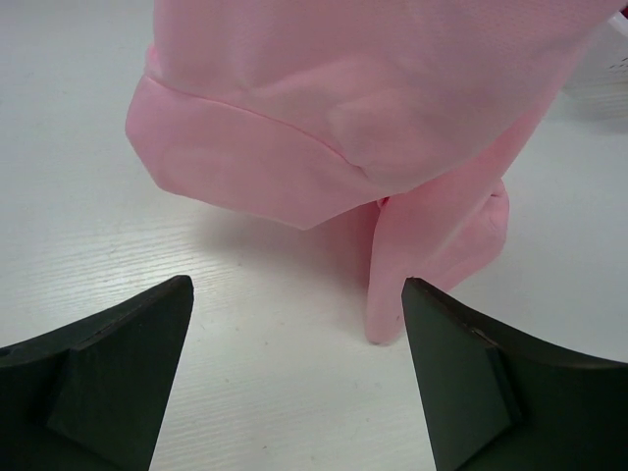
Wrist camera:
- d(pixel column 249, row 141, pixel column 527, row 350) (metres): 0.16
- relative depth pixel column 111, row 174 wrt pixel column 280, row 212 (metres): 0.10
- pixel column 381, row 420 range from camera (metres): 0.29
- pixel column 249, row 141 observed depth (metres): 0.20
- farther of pixel column 527, row 350 and pixel column 142, row 422: pixel column 142, row 422
- distance from camera to pixel column 516, row 325 (metres): 0.33
